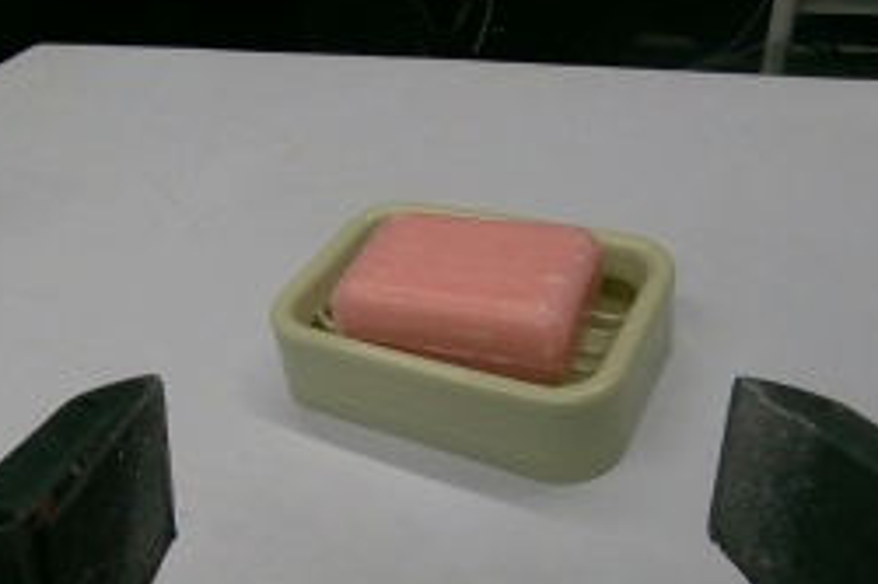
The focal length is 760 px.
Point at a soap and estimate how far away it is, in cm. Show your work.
Location: (470, 292)
Endpoints: (354, 256), (585, 312)
Size in the image = √((585 - 354)² + (312 - 256)²) = 238 px
Real size ≈ 7.6 cm
Distance = focal length × real size / size in the image = 760 × 7.6 / 238 = 24.3 cm
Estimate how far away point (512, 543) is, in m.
0.215
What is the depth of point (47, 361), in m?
0.319
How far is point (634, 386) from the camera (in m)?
0.223
